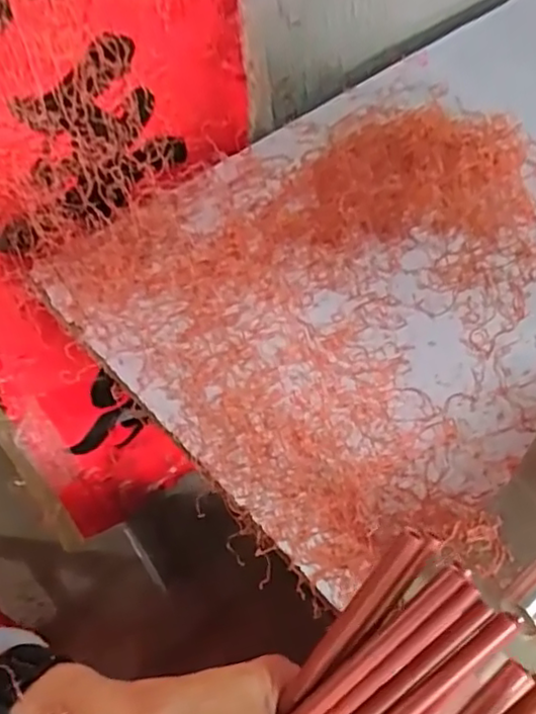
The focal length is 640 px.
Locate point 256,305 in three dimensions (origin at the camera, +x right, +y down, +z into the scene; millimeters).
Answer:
(-7, -29, 500)

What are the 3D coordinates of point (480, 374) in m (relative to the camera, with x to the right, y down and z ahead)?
(0.150, 0.017, 0.453)

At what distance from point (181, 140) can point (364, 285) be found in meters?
0.203

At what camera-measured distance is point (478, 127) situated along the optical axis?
0.589 meters

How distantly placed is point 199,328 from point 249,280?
54 millimetres

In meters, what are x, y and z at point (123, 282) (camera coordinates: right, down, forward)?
(-0.104, -0.045, 0.514)

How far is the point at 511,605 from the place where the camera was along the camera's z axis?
0.275 m

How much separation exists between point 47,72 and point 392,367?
287mm

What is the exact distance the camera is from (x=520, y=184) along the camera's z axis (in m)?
0.563

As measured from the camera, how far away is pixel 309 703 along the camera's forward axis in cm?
24.8

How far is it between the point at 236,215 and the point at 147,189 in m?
0.073

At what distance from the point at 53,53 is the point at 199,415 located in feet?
0.769

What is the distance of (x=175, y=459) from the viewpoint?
85.1 cm

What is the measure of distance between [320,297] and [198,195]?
145mm

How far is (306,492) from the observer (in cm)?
40.1

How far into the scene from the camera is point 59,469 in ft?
2.294

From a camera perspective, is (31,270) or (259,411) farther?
(31,270)

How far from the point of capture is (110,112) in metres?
0.524

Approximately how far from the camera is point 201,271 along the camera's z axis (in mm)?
517
